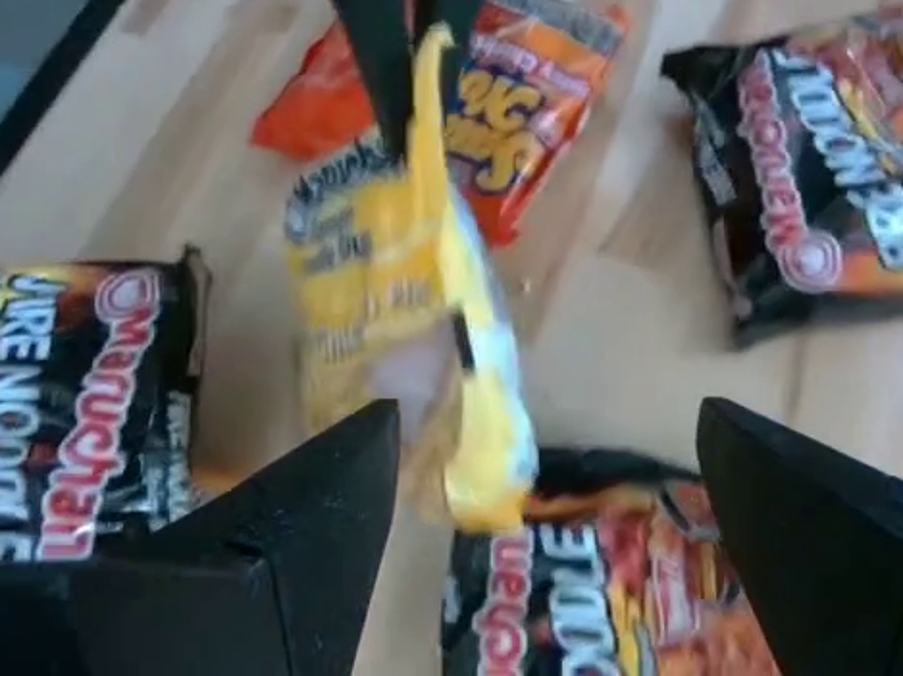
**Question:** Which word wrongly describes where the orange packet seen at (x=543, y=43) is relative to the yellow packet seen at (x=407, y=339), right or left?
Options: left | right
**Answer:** left

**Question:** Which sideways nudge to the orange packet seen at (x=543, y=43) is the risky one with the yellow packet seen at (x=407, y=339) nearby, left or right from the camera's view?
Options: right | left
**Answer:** left

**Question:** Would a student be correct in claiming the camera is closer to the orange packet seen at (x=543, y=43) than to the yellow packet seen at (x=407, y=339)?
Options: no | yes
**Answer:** no

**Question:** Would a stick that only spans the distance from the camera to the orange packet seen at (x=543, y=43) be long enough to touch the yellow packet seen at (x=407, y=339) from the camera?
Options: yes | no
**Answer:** yes

